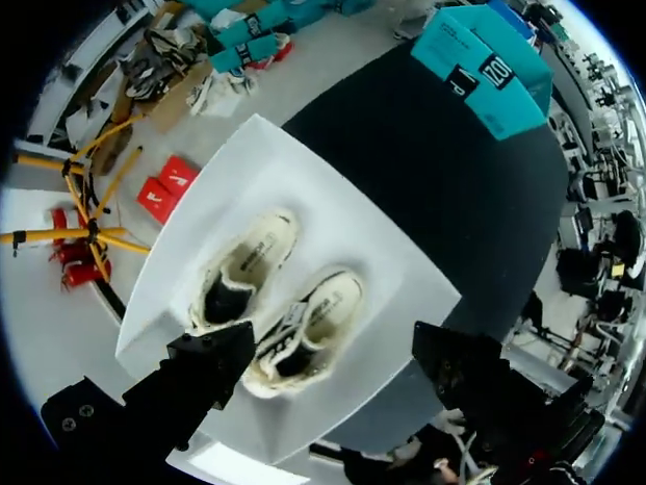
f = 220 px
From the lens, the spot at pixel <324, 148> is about 329 millimeters away.
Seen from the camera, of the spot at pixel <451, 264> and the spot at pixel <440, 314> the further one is the spot at pixel <451, 264>.
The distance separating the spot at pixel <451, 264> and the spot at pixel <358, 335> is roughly 210 millimeters.
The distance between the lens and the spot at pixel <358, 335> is 343 millimeters.
